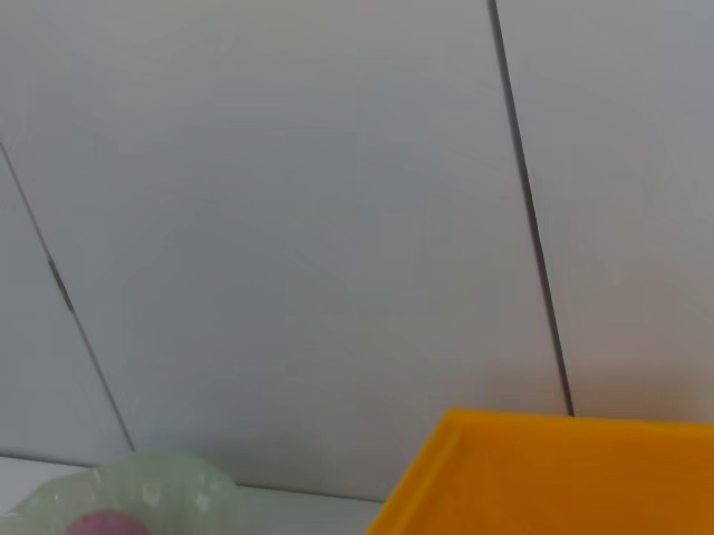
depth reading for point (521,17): 333 mm
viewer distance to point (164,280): 506 mm
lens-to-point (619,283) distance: 368 mm
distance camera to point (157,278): 509 mm
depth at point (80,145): 488 mm
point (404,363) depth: 444 mm
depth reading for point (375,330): 442 mm
